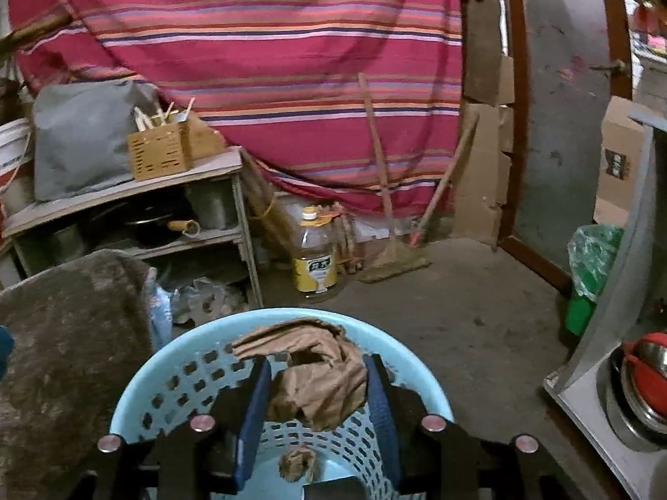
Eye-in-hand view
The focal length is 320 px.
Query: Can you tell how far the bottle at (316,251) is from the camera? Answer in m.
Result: 1.107m
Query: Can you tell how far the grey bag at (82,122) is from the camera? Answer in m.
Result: 0.628m
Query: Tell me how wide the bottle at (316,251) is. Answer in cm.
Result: 13.1cm
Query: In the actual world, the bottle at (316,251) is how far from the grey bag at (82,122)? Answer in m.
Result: 0.872m
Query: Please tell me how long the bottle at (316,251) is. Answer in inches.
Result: 12.6in
